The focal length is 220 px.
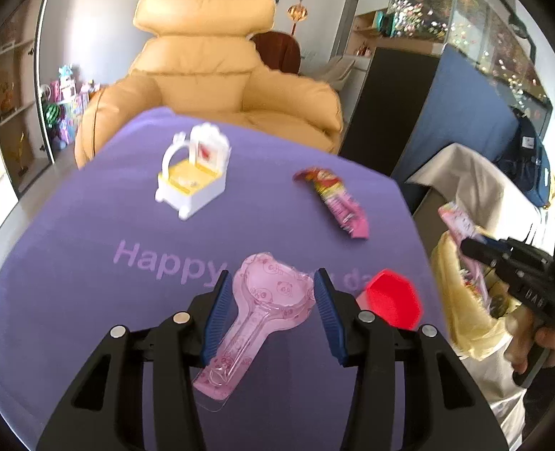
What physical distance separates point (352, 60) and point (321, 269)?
319.4cm

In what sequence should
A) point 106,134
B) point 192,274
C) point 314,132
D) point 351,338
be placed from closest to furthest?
point 351,338 → point 192,274 → point 106,134 → point 314,132

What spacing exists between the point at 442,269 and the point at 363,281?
17.3cm

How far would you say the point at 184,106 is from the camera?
0.66 metres

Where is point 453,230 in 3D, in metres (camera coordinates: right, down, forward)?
(0.164, 0.005, 0.157)

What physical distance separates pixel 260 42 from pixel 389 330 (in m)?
2.12

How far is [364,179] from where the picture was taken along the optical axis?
389 millimetres

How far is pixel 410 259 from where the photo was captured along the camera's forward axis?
0.885 ft

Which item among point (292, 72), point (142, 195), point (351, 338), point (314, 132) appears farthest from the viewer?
point (292, 72)

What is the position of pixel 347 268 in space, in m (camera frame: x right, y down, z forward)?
(0.077, 0.047, 0.231)

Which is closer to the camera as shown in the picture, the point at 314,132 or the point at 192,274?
the point at 192,274

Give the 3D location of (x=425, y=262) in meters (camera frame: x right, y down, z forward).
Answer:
(0.225, 0.056, 0.276)

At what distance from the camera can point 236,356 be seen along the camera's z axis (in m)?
0.10

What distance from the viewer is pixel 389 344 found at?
0.195ft

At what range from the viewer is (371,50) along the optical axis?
7.433 ft

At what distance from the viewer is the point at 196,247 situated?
20.0 cm

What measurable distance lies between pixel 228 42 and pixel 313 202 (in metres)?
0.89

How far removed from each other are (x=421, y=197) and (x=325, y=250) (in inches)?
24.44

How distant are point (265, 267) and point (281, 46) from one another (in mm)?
2056

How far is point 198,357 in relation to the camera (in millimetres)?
61

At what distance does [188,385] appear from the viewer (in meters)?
0.05

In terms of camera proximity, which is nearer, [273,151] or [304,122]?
[273,151]

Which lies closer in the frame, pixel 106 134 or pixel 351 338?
pixel 351 338
